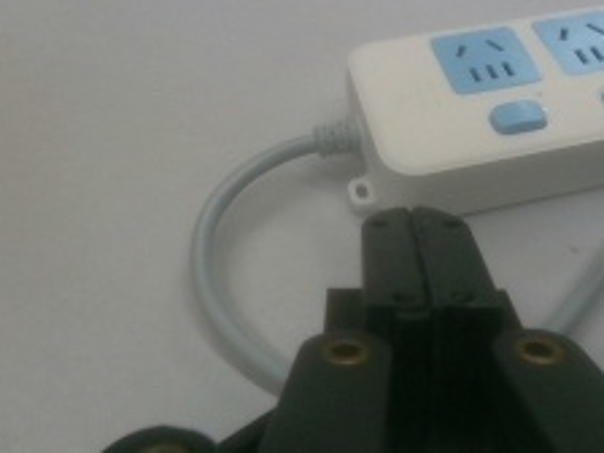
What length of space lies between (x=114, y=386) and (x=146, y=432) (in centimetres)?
13.2

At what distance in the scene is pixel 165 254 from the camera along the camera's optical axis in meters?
0.21

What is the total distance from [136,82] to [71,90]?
0.03m

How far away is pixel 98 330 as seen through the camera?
0.647 feet

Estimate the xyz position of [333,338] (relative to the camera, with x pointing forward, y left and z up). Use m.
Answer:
(0.075, -0.004, -0.014)

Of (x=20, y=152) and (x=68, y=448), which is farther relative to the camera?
(x=20, y=152)

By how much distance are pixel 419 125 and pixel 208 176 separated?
0.278ft

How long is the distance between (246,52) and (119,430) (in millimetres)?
172

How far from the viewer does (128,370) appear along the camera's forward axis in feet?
0.62

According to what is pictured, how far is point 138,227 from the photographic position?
220 millimetres

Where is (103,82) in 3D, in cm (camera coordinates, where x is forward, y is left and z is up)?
(27.0, 8.8, 6.5)

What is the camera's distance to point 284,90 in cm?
25.6

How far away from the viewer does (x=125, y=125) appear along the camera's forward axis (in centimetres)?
25.2

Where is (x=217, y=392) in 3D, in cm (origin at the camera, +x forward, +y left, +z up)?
(18.1, 2.5, -5.0)

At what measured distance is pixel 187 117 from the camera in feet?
0.82

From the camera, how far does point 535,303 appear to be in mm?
186

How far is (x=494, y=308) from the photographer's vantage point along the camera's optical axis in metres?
0.08

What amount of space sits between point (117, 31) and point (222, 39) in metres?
0.05

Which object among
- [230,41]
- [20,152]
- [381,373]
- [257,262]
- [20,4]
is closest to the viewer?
[381,373]

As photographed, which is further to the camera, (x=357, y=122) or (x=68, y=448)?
(x=357, y=122)

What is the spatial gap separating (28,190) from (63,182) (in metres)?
0.01

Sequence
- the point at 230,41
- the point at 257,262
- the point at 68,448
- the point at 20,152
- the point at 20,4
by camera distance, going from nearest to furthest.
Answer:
1. the point at 68,448
2. the point at 257,262
3. the point at 20,152
4. the point at 230,41
5. the point at 20,4

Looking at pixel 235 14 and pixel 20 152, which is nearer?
pixel 20 152
